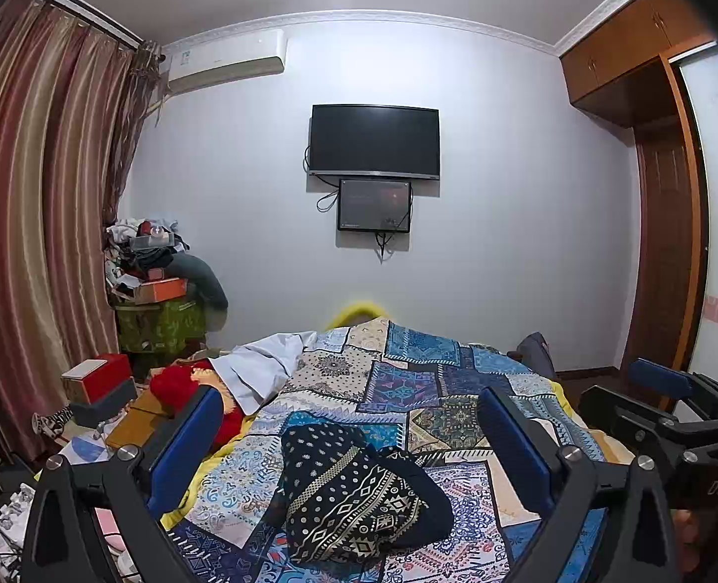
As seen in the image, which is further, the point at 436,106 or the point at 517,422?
the point at 436,106

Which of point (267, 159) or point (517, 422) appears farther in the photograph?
point (267, 159)

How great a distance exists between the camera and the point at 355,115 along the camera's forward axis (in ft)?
5.096

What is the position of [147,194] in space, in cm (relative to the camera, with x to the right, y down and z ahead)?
(-147.2, -69.4, 169.6)

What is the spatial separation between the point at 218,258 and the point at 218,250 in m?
0.047

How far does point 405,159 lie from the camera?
159.4cm

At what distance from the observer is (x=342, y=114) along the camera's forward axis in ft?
5.097

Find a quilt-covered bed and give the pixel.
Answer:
(449,379)

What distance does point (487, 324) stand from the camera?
181.8 centimetres

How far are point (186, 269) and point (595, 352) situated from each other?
2900mm

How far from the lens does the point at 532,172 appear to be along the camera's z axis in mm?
1630

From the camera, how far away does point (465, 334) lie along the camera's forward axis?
1.835m

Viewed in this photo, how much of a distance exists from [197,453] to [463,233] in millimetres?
1817

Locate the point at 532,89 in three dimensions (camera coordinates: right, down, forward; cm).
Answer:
(120.8, -140.3, 152.0)

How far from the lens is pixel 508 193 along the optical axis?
166.5 cm

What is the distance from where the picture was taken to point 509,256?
5.693ft

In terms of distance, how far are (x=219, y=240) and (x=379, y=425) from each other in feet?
5.165

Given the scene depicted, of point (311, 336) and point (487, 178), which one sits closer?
point (311, 336)
